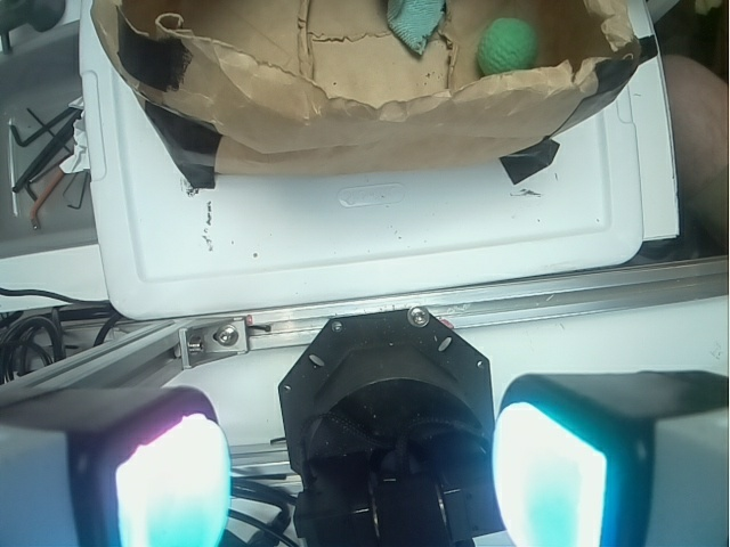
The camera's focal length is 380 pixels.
Measured from the camera, the spot at (362, 80) is 25 cm away.
The distance from the spot at (362, 80) to the spot at (283, 103) is 14 cm.
From where the picture was taken, the spot at (341, 78) is about 25 cm away.
Checking the spot at (283, 103) against the spot at (443, 180), the one with less depth is the spot at (283, 103).
